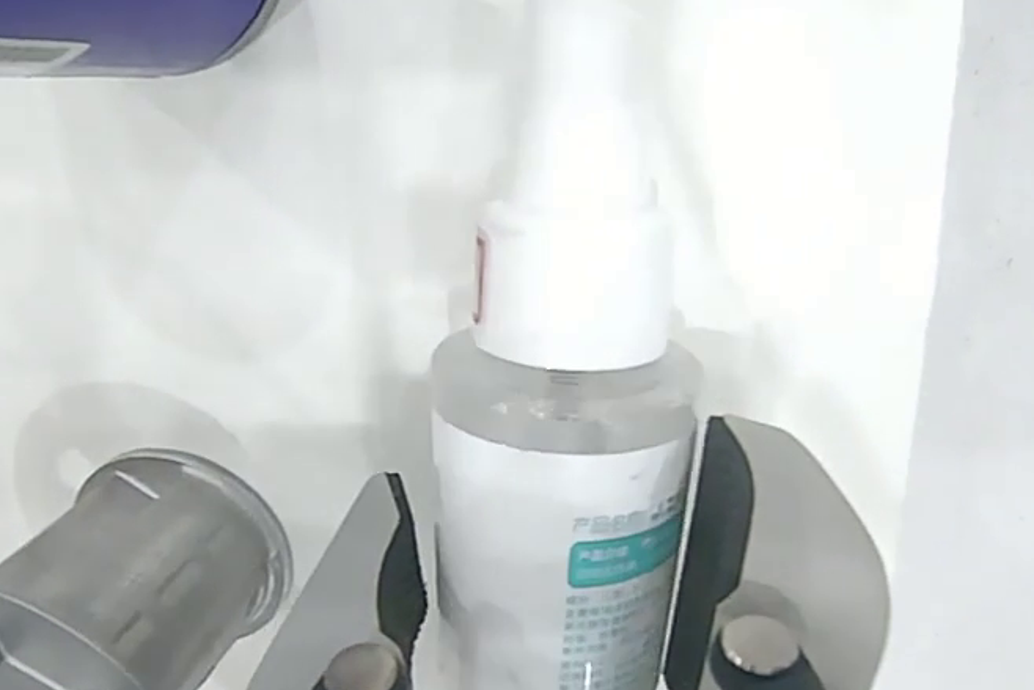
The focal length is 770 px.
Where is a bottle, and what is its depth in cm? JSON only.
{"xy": [564, 396], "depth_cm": 9.5}
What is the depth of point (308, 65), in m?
0.117
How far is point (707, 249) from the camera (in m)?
0.125
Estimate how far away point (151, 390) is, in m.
0.145
